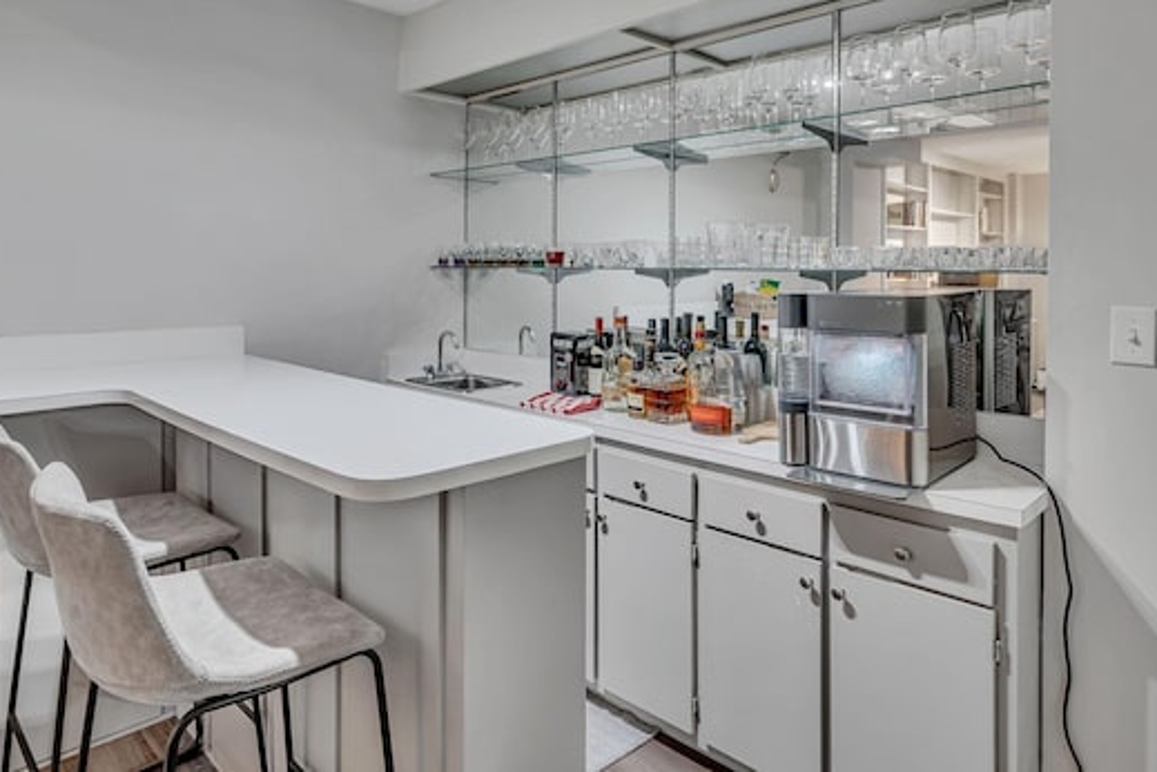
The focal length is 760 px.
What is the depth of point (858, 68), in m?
2.262
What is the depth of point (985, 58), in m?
2.009
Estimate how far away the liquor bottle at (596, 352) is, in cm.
277.3
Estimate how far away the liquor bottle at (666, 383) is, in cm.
235.2
